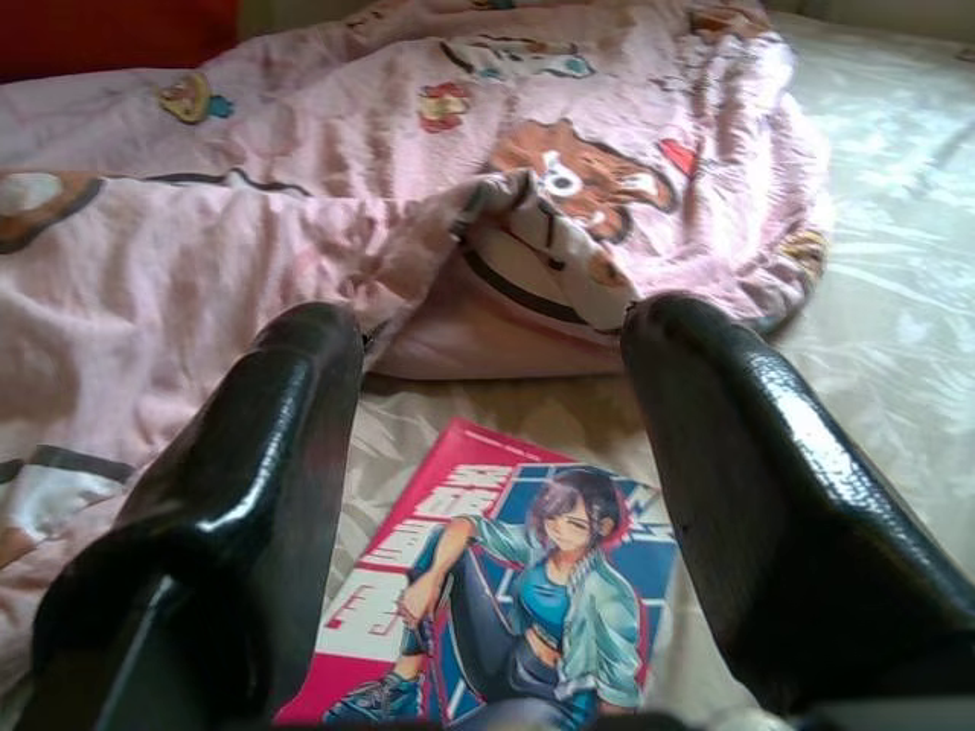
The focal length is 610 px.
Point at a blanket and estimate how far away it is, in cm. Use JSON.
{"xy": [637, 151], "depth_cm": 65.0}
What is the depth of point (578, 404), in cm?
40.3
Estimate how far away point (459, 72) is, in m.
0.78
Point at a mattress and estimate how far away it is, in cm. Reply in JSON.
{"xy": [881, 341], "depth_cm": 47.1}
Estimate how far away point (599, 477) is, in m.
0.35
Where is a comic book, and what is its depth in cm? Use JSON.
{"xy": [503, 600], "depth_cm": 29.3}
